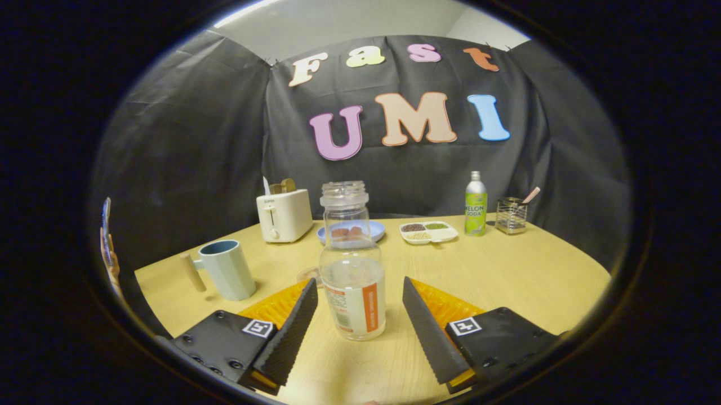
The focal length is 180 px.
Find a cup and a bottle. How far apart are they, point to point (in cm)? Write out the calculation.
Cup: at (221, 260), depth ≈ 20.0 cm
Bottle: at (351, 269), depth ≈ 13.8 cm
Difference in the image plane ≈ 20.3 cm
Depth difference = 20.0 - 13.8 = 6.2 cm
Distance = √(difference in the image plane² + depth difference²) = √(20.3² + 6.2²) = 21.2 cm
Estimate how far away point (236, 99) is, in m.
0.703
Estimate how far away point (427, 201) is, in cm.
80.5
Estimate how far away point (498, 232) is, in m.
0.425
